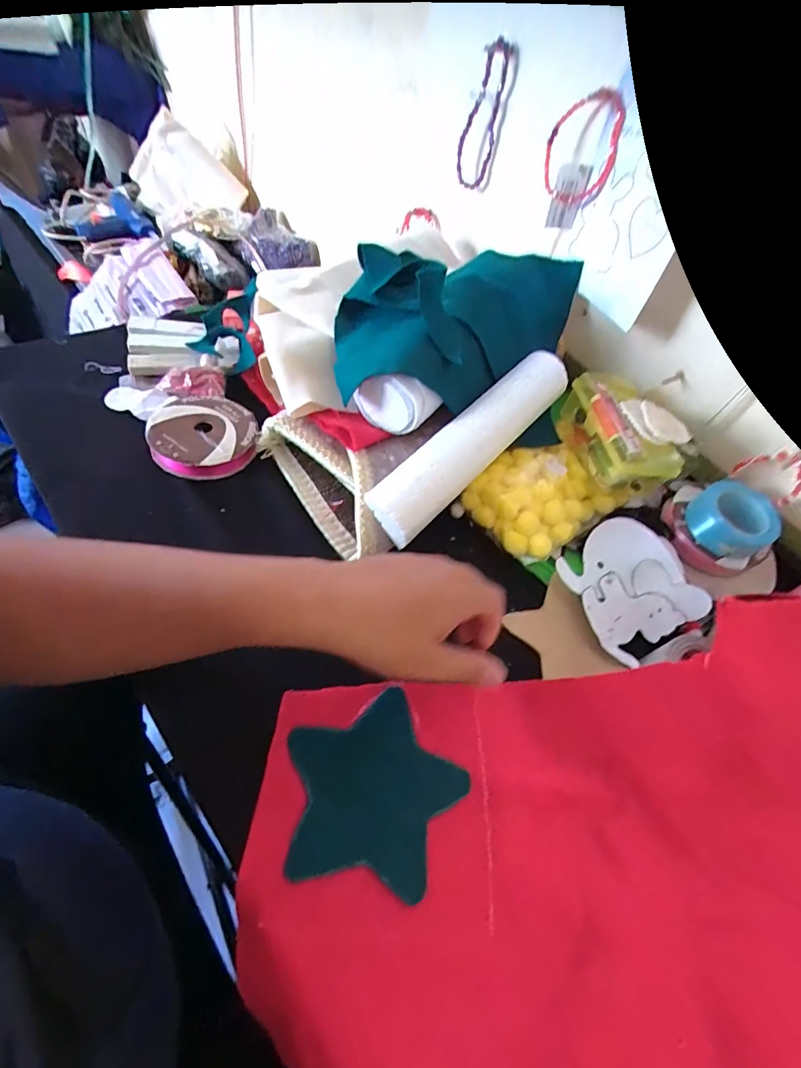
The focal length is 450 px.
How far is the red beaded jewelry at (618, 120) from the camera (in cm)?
45.0
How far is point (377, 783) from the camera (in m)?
0.293
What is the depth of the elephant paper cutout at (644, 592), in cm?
40.0
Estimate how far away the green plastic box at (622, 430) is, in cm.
44.7
